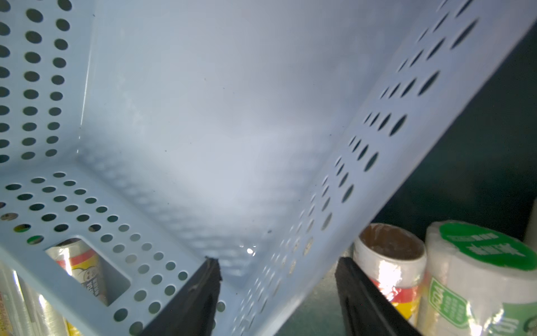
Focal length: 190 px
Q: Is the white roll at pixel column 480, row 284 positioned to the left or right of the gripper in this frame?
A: I'd say right.
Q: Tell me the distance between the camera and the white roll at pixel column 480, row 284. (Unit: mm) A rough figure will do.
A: It's about 92 mm away.
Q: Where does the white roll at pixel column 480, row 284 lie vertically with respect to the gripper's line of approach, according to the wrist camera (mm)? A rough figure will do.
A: 2 mm down in the tool frame.
